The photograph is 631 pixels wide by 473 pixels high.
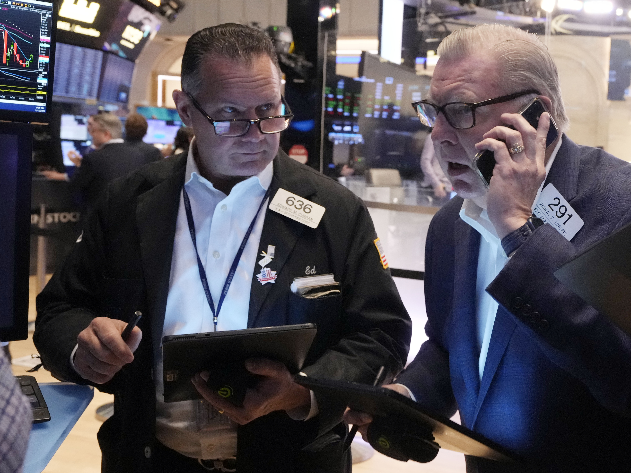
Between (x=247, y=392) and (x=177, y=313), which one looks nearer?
(x=247, y=392)

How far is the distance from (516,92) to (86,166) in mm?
4870

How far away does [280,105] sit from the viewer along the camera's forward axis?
180cm

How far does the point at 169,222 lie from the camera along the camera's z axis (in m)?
1.73

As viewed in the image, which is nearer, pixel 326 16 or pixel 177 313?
pixel 177 313

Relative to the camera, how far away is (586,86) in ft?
14.5

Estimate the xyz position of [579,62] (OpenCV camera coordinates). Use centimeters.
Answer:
(193, -127, 442)

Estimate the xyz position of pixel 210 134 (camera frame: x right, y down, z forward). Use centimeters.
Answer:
(-31, -30, 177)

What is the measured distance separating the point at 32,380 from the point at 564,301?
4.04 feet

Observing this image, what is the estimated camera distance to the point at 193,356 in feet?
4.28

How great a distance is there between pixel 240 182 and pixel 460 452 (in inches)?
108

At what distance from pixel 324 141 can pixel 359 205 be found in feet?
11.3

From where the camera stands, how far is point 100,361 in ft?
4.75

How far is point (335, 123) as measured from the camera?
5159 millimetres

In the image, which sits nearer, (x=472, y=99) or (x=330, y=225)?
(x=472, y=99)

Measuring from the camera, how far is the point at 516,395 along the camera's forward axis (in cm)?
134

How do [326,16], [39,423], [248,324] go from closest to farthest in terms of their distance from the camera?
[39,423] < [248,324] < [326,16]

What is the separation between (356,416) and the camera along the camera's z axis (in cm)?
143

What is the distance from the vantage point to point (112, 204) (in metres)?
1.81

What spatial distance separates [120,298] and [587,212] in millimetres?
1218

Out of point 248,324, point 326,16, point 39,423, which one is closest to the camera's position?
point 39,423

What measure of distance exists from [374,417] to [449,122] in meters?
0.72

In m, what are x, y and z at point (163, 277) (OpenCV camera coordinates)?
(-0.41, 0.11, 1.66)
